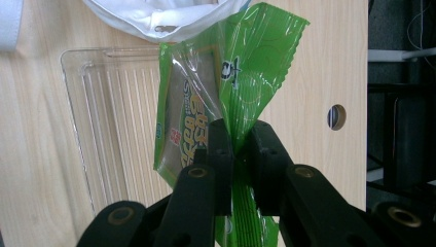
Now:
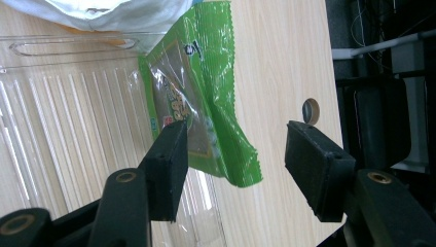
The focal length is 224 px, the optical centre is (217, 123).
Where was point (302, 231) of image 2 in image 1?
hidden
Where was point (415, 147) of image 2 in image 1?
out of view
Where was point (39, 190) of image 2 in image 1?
[106, 155]
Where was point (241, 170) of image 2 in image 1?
hidden
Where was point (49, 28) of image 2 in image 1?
[123, 33]
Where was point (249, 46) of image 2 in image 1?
hidden
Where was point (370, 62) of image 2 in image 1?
[425, 67]
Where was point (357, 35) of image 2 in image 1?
[414, 36]
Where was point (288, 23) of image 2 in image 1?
[324, 31]
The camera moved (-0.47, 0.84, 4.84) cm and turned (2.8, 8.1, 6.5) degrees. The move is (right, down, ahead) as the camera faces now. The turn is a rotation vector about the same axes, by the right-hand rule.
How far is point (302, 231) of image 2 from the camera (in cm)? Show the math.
In image 1: hidden, so can't triangulate
Estimated depth ≈ 39.2 cm
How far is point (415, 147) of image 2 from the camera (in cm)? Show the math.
In image 1: out of view, so can't triangulate
Estimated depth ≈ 123.0 cm
